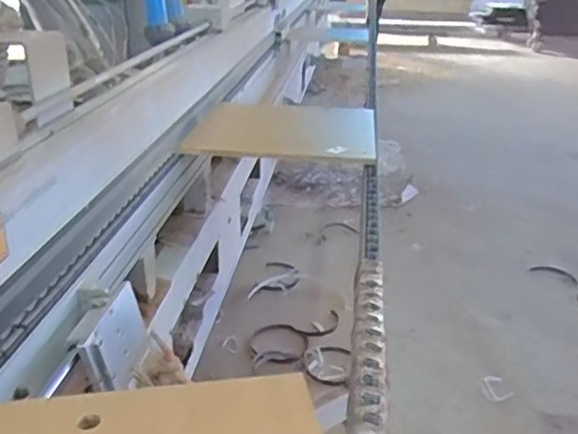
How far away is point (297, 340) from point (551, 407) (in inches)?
38.42

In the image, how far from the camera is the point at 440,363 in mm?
2420

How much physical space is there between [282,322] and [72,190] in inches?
65.36

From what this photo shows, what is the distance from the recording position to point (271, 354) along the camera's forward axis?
2.369m

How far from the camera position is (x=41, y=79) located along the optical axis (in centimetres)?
114.8

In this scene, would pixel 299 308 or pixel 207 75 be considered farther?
pixel 299 308

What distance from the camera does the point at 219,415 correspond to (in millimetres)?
781

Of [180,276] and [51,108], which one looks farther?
[180,276]

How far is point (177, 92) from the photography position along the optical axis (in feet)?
5.791

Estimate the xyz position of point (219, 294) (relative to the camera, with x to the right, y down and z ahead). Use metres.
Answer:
(-0.265, 0.295, 2.351)

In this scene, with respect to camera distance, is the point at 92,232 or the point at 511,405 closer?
the point at 92,232

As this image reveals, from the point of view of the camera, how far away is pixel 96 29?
164.0cm

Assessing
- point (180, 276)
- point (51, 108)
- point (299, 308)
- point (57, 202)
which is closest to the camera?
point (57, 202)

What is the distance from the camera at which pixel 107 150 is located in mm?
1298

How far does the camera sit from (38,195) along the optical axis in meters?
0.993

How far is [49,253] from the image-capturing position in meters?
1.028

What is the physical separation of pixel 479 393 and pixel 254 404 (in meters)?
1.727

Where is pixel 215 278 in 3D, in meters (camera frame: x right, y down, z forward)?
(-0.281, 0.237, 2.367)

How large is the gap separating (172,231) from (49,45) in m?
0.904

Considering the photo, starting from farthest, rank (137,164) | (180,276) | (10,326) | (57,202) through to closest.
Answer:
1. (180,276)
2. (137,164)
3. (57,202)
4. (10,326)

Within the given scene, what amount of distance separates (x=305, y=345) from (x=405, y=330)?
432mm

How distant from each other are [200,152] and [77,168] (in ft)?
2.457

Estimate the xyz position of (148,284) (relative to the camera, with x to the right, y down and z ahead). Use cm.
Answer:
(-36.3, 17.5, 159.2)
